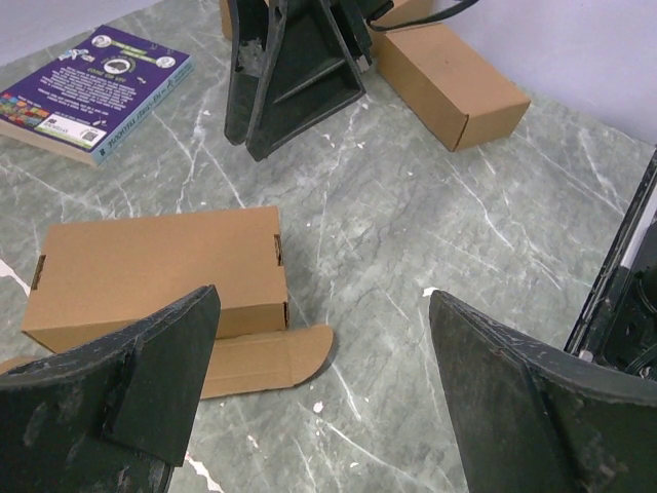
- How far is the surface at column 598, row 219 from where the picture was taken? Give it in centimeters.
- 42.9 cm
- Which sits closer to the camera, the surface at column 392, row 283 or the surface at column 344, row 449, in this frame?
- The surface at column 344, row 449
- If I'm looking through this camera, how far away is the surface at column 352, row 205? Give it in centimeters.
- 41.4 cm
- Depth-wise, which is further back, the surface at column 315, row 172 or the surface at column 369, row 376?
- The surface at column 315, row 172
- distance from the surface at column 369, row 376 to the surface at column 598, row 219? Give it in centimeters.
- 31.2 cm
